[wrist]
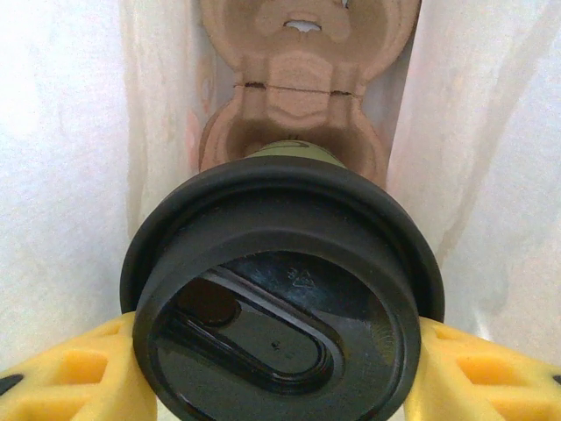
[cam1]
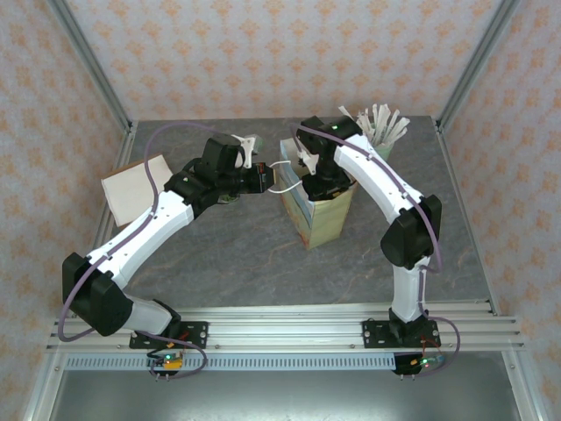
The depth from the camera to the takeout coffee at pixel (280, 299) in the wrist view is 3 inches.
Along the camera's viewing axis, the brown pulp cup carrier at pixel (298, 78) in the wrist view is 7 inches out.
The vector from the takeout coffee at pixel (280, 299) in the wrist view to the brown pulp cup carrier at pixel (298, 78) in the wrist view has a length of 5 inches.
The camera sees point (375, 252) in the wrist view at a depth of 3 inches.
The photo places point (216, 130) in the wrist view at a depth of 7 inches.
